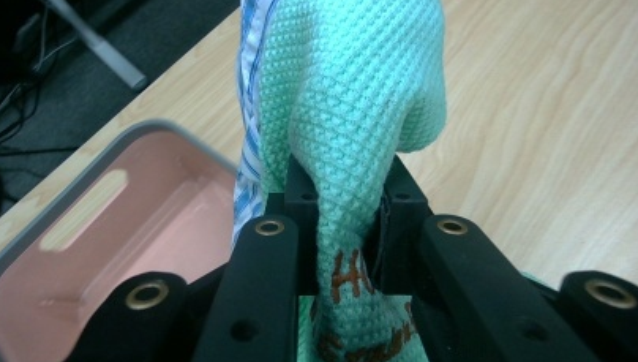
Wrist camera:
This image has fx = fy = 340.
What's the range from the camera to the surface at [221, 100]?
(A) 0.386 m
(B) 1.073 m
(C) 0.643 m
(A)
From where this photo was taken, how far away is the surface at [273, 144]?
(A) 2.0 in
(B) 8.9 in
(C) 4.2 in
(C)
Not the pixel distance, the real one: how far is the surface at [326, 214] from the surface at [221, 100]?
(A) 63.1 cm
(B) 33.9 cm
(B)
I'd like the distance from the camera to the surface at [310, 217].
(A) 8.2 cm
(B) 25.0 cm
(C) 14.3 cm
(A)
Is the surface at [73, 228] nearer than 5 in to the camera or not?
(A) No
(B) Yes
(A)
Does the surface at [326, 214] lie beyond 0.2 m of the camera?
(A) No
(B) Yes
(A)
